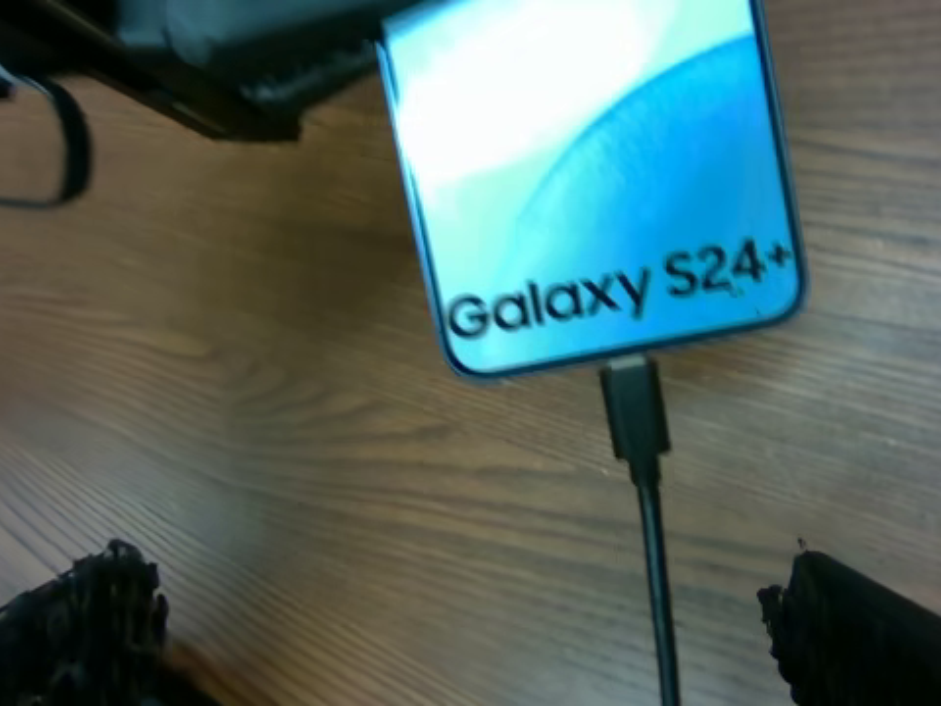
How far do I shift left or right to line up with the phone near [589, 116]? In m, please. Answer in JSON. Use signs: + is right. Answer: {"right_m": 0.021}
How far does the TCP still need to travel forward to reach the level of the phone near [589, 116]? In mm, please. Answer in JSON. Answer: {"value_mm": 62}
